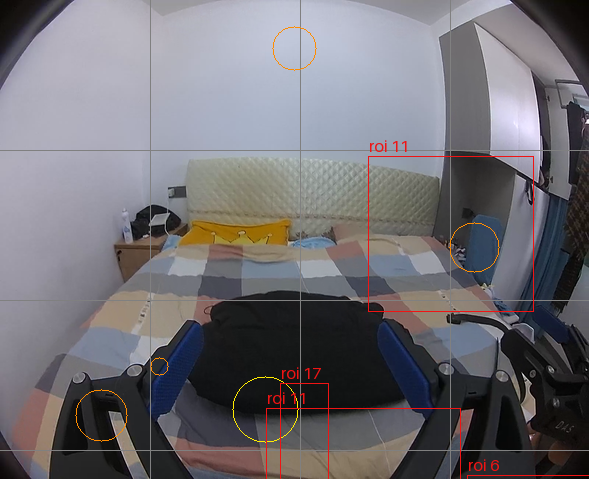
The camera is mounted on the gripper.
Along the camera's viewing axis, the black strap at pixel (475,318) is 0.677m out.
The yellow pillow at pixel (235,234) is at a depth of 1.255m.
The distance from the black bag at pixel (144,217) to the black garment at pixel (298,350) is 1.568m.
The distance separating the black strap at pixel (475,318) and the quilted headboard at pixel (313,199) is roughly 1.129m.
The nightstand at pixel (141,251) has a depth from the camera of 1.202m.
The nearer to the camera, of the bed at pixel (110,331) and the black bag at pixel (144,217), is the bed.
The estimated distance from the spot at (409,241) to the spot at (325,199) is 0.582m.
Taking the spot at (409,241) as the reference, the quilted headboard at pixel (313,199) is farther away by 0.186m.
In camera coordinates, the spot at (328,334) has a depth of 0.452m.
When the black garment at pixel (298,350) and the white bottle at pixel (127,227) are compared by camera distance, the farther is the white bottle.
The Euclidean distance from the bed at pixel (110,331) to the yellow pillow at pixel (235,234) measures 0.851m.
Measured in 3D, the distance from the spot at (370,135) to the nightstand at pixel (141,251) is 1.672m.
